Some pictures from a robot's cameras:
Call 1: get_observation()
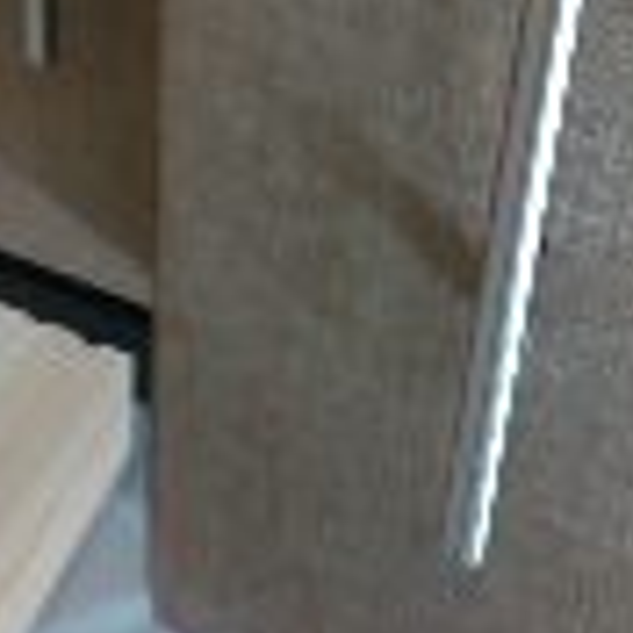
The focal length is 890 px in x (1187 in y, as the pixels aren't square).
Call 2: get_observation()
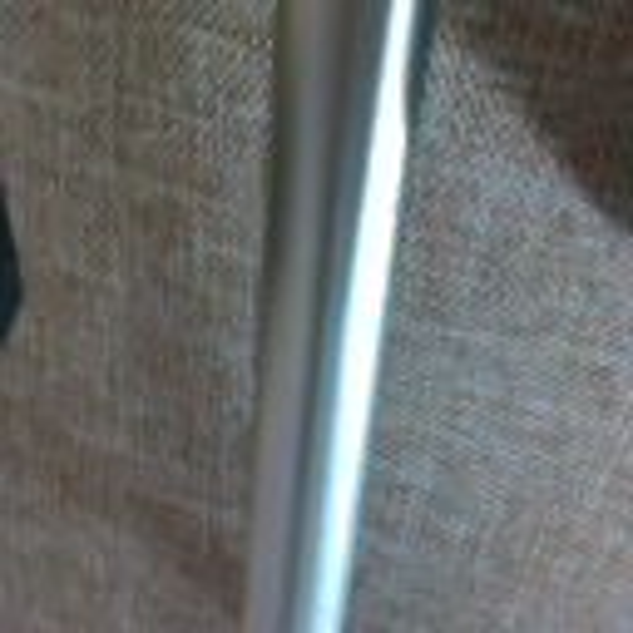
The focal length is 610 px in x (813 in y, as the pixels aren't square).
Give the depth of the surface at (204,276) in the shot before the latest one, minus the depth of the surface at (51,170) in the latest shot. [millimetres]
163 mm
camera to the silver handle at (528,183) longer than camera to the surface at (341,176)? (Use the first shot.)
no
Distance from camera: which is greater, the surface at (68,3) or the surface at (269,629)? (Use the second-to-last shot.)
the surface at (68,3)
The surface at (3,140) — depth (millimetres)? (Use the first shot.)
432 mm
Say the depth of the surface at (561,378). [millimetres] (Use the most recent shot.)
83 mm
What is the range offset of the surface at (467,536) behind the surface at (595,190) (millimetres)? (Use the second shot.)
25 mm
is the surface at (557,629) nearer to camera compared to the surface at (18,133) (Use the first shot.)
yes
